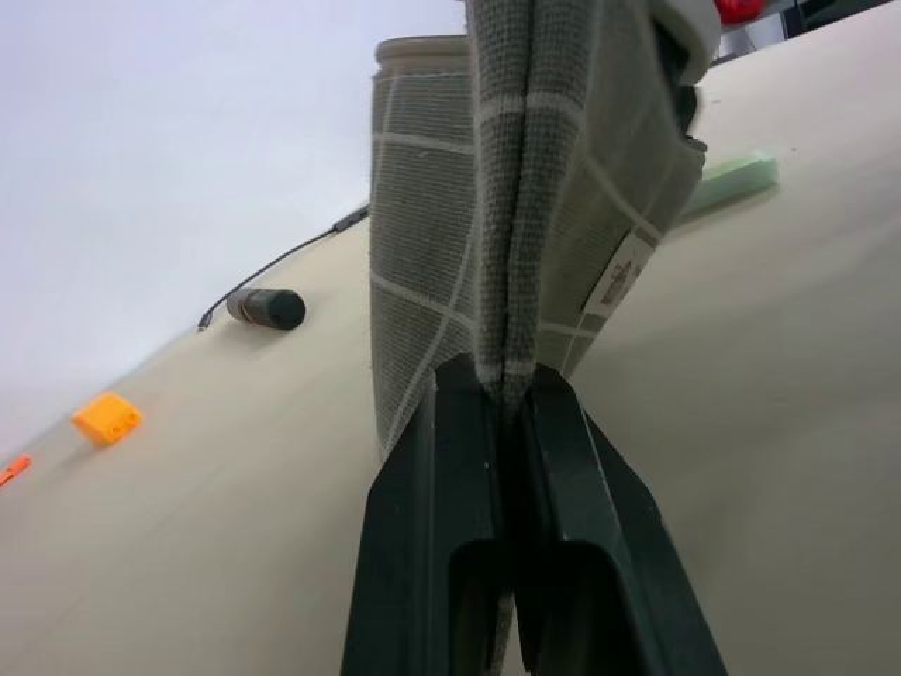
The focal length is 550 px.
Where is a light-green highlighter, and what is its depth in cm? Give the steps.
Location: (731, 180)
Edge pixels: (719, 164), (733, 202)
Size in the image = √((733 - 719)² + (202 - 164)²) = 40 px
Actual size ≈ 2.2 cm
Depth = focal length · actual size / size in the image = 550 · 2.2 / 40 = 30.2 cm
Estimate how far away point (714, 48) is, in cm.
14.4
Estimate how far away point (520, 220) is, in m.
0.070
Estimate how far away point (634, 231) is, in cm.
13.9
